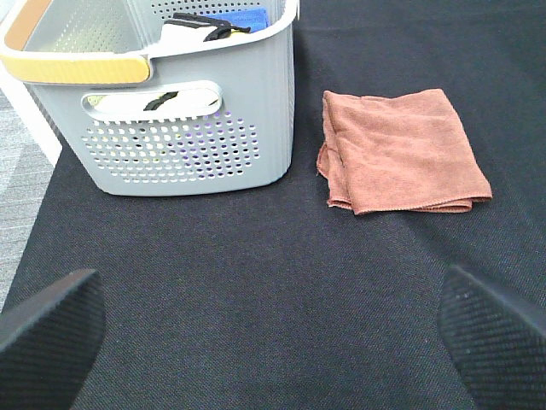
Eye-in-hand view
Measured from the camera, the farther of the spot at pixel column 50, row 383 and the spot at pixel column 485, row 169 is the spot at pixel column 485, row 169.
In the comparison between the spot at pixel column 174, row 350 and the spot at pixel column 354, row 143, the closer to the camera is the spot at pixel column 174, row 350.
The distance from the camera to the spot at pixel column 309, row 226 is 39.9 centimetres.
The camera depth at the spot at pixel column 320, row 168 is 43.6 centimetres.
In this image, the depth of the spot at pixel column 114, row 329 is roughly 35.4 centimetres.
